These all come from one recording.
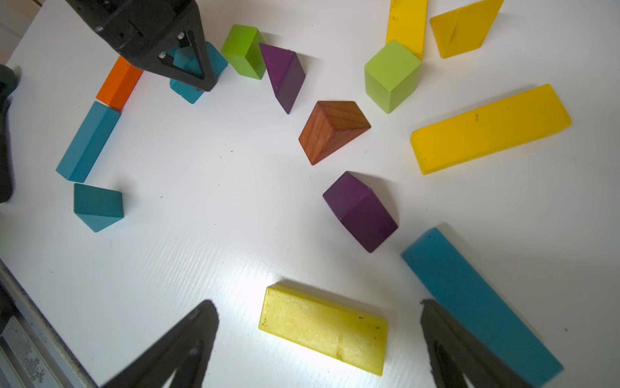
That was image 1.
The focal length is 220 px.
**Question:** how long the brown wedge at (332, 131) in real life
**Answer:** approx. 2.3 inches

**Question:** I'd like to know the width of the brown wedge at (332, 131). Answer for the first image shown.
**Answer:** approx. 1.5 inches

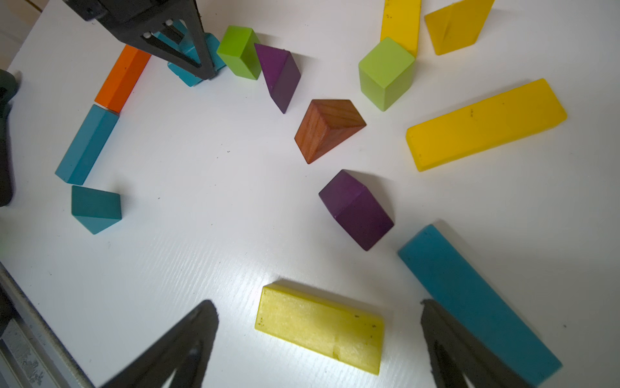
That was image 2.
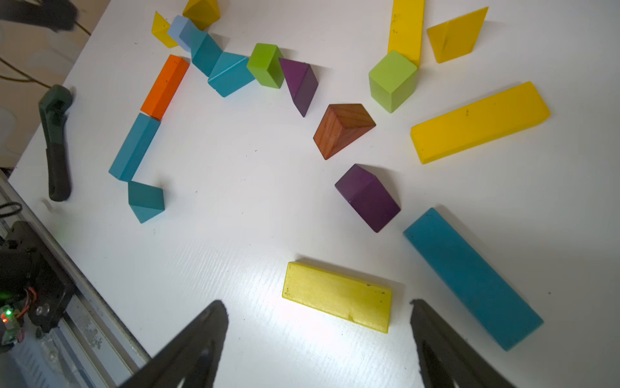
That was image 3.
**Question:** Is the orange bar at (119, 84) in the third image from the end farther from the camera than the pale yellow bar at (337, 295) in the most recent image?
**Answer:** yes

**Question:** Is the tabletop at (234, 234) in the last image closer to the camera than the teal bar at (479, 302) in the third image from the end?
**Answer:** no

